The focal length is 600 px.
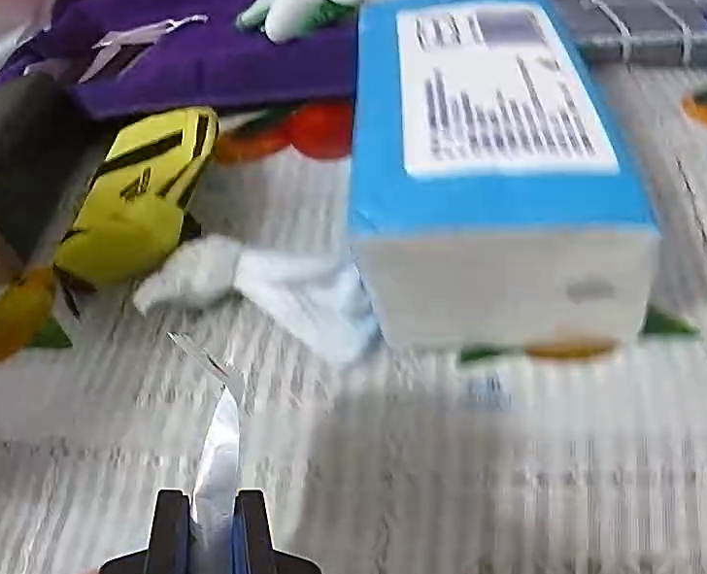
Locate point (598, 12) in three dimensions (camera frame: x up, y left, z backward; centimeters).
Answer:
(15.3, -14.4, -29.2)

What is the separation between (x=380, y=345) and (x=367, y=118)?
76 mm

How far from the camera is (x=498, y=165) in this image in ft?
0.548

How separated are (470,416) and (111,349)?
0.144 m

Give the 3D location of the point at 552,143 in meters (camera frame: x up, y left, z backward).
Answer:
(0.043, -0.061, -0.170)

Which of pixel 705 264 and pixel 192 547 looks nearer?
pixel 192 547

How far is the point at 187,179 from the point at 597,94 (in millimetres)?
169

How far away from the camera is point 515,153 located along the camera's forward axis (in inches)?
6.64

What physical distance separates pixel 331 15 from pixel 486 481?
255 mm

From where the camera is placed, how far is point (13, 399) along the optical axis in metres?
0.220

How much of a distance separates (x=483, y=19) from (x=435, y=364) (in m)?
0.140

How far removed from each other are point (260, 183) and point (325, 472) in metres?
0.154

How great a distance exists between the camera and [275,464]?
0.182 m

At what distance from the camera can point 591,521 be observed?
153mm

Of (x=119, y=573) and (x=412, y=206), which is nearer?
(x=119, y=573)

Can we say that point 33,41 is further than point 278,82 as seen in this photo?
Yes

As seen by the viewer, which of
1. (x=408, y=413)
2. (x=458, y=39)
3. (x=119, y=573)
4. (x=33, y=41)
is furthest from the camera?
(x=33, y=41)

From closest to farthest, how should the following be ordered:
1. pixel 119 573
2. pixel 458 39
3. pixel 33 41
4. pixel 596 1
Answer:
1. pixel 119 573
2. pixel 458 39
3. pixel 596 1
4. pixel 33 41

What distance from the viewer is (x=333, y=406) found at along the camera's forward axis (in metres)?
0.192

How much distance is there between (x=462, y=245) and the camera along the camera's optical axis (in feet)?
0.527

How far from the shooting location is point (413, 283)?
174 mm

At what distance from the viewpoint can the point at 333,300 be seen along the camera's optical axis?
0.682 ft

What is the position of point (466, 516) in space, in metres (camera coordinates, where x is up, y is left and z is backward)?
(-0.064, -0.035, -0.161)
